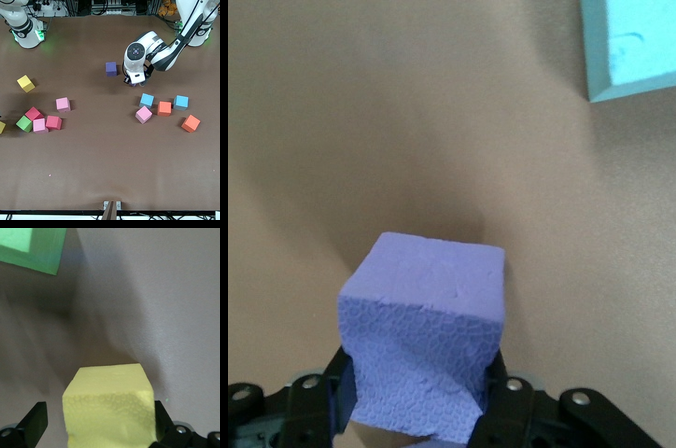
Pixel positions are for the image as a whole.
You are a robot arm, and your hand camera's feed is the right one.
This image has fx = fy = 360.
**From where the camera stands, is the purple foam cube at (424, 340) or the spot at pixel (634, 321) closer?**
The purple foam cube at (424, 340).

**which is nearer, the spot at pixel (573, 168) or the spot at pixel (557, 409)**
The spot at pixel (557, 409).

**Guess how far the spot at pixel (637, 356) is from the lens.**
Approx. 7.4 inches.

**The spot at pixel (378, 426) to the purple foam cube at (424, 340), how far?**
Approx. 1.7 inches.

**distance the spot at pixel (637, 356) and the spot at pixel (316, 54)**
Approx. 9.1 inches.

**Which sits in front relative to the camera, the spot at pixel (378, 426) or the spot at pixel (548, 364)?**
The spot at pixel (378, 426).

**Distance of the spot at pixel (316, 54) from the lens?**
Approx. 7.5 inches.

